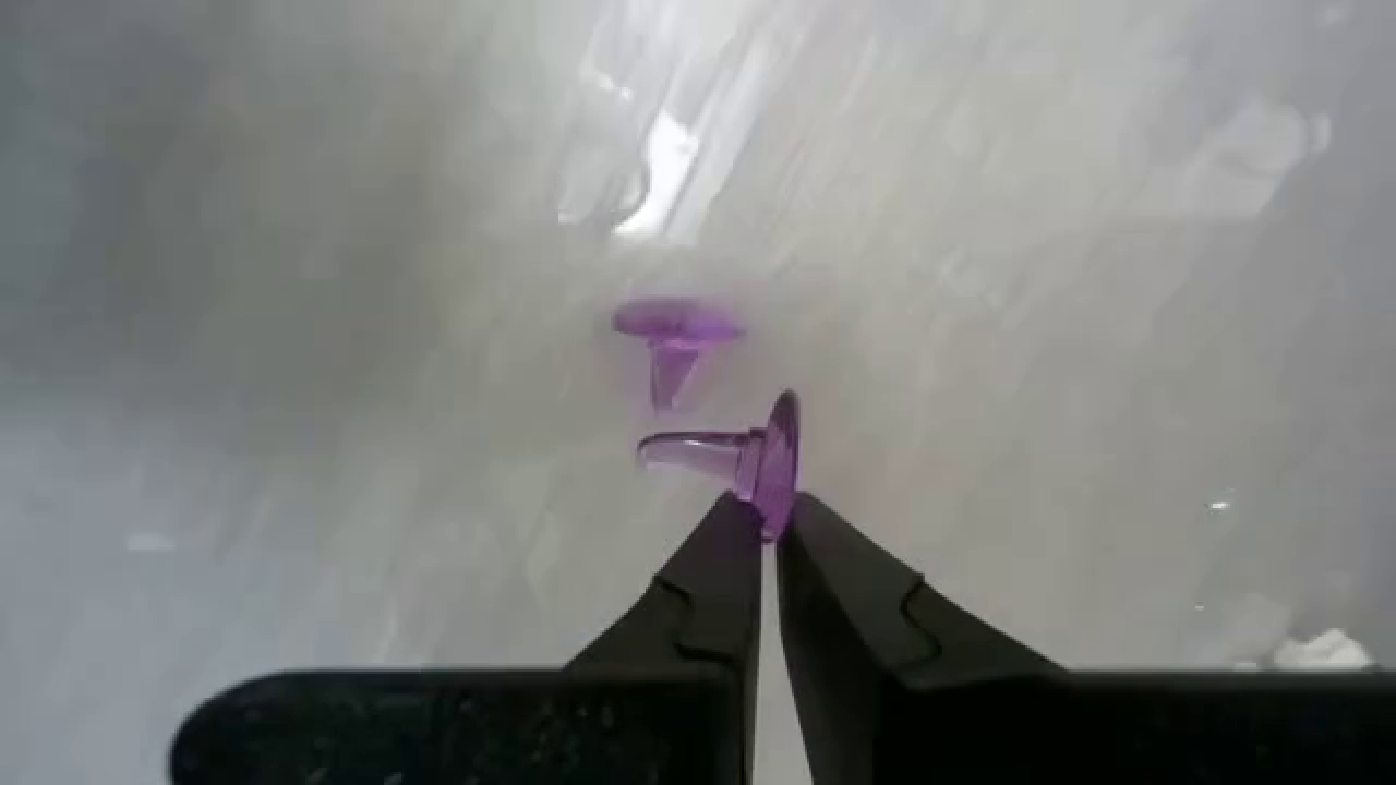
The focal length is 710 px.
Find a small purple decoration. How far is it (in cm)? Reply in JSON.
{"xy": [681, 325], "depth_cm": 13.6}
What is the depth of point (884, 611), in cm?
6.8
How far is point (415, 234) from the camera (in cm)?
11.8
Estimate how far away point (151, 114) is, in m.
0.103
